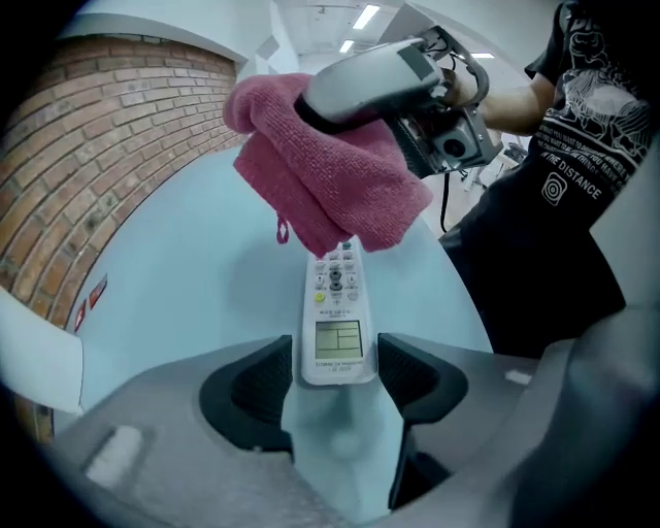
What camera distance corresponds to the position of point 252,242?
0.177 meters

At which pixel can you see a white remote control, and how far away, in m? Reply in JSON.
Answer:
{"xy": [338, 320], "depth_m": 0.107}

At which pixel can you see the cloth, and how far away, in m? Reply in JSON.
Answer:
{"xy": [330, 174], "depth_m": 0.066}

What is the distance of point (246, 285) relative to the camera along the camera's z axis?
14.0 cm

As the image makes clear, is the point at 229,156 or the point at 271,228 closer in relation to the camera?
the point at 271,228

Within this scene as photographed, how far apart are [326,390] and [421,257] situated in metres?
0.159

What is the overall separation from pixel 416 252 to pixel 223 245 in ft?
0.776

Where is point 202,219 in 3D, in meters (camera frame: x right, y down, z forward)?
(-0.222, -0.068, 0.214)

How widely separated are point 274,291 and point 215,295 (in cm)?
6.5

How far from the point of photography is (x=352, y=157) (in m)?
0.064

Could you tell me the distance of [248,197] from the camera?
24.8cm

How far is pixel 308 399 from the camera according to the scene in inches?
3.34

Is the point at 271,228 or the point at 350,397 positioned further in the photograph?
the point at 271,228

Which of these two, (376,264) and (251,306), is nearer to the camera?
(251,306)

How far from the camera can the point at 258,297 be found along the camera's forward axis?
0.132 meters

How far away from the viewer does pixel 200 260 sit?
0.159 m

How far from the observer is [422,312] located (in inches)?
4.89

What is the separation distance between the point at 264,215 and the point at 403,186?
0.647 feet

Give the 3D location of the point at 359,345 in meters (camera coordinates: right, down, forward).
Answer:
(0.017, 0.059, 0.096)
